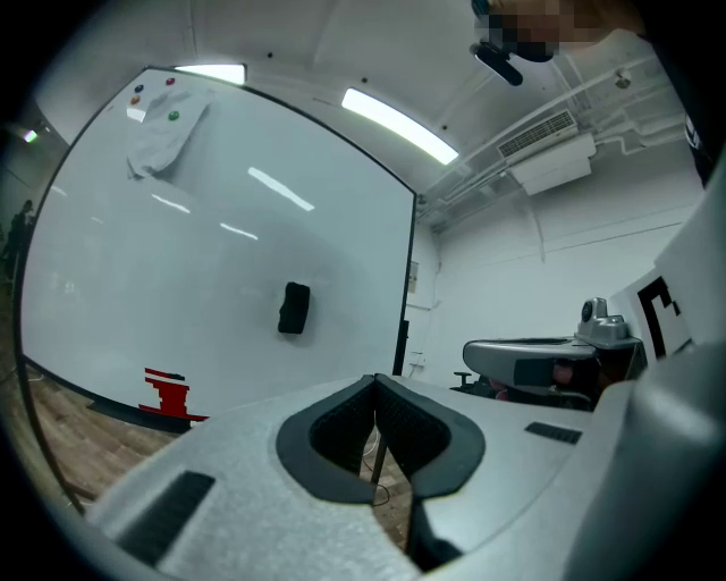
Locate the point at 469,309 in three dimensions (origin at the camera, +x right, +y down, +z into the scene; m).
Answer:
(1.541, 0.282, 2.456)

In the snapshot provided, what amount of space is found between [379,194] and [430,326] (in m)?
2.839

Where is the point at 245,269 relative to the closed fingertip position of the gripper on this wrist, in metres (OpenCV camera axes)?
(-0.280, -0.101, 0.214)

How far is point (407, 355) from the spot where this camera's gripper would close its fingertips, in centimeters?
288.7

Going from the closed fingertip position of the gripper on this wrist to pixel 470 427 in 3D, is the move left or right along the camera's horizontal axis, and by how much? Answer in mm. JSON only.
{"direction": "right", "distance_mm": 29}

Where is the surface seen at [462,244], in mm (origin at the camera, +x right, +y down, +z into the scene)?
(1655, -842, 2817)

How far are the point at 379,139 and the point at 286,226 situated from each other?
2.440 metres

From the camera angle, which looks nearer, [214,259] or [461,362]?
[214,259]

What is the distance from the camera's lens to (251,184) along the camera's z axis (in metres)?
0.319

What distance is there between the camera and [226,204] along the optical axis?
29.0 centimetres

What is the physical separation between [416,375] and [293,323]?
3.031 m

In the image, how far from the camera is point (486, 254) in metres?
2.386

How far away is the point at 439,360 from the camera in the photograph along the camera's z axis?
8.659ft

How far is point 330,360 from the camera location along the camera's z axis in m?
0.443

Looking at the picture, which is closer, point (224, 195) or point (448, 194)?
point (224, 195)

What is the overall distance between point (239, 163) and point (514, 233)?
119.55 inches

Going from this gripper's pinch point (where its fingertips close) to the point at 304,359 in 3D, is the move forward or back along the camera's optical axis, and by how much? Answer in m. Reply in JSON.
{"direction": "forward", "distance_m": 0.290}

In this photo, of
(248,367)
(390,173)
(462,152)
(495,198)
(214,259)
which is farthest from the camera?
(495,198)

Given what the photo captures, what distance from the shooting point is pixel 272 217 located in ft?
1.170

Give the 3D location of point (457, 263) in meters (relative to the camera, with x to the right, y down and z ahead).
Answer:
(1.551, -0.487, 2.832)

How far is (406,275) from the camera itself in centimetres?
63.9

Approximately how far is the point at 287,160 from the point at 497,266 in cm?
278.8

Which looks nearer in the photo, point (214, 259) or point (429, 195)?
point (214, 259)

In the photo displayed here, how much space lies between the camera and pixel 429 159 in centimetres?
203.6

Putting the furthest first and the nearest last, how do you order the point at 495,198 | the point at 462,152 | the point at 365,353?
the point at 495,198 > the point at 462,152 > the point at 365,353

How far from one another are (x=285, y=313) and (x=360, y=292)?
22.7cm

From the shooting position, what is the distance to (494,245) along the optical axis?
7.525ft
